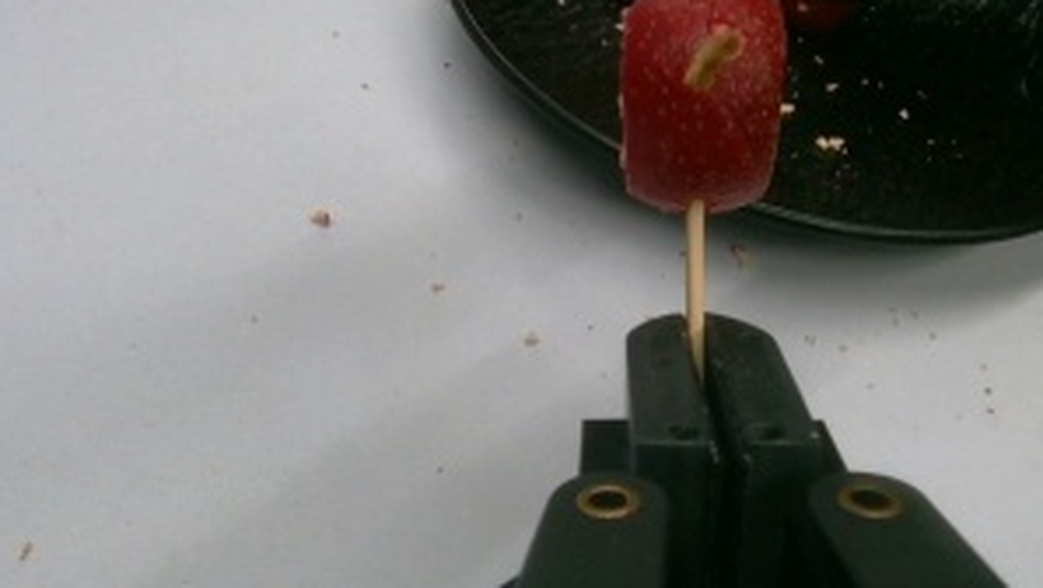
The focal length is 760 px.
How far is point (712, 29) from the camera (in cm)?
8.0
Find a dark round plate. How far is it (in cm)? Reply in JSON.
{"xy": [967, 120], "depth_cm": 21.3}
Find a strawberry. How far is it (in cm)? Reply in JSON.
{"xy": [705, 26], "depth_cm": 8.0}
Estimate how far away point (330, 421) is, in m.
0.14
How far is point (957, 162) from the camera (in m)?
0.20
